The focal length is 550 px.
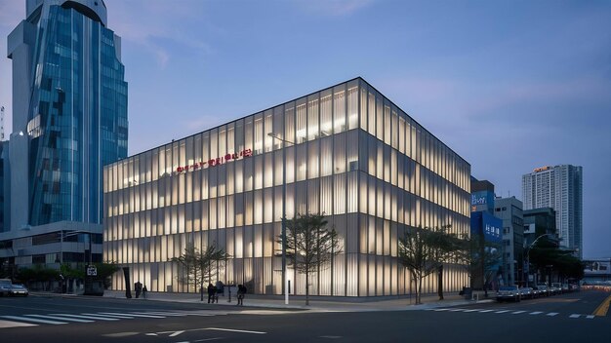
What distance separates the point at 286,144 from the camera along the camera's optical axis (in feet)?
176

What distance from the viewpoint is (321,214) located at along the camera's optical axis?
4672cm

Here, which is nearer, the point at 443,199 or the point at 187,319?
the point at 187,319

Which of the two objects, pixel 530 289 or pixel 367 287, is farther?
pixel 530 289

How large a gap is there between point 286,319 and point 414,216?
3496 centimetres

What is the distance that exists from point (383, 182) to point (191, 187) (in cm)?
2544

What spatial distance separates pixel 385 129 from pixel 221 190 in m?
20.0

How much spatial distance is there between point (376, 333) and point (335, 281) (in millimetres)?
28591

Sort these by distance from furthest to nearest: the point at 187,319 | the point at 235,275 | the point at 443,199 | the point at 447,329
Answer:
the point at 443,199 → the point at 235,275 → the point at 187,319 → the point at 447,329

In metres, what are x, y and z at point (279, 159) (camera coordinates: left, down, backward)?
(2.57, -1.21, -54.22)

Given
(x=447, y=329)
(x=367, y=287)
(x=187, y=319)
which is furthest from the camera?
(x=367, y=287)

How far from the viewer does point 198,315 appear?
95.6 ft

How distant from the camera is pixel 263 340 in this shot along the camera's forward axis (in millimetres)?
16688

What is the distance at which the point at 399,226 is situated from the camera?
181ft

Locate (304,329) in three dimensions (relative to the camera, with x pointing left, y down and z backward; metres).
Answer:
(0.05, 5.94, -20.42)

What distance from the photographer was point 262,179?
55.8 m

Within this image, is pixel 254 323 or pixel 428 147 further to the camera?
pixel 428 147

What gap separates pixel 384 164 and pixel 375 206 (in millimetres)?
4750

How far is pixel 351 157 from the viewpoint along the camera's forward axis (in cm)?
4747

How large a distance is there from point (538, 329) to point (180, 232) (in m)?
51.6

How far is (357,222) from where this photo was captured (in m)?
46.3

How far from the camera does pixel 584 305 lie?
4359 cm

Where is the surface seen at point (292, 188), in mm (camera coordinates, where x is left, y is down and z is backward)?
(1268, 1644, -52469)
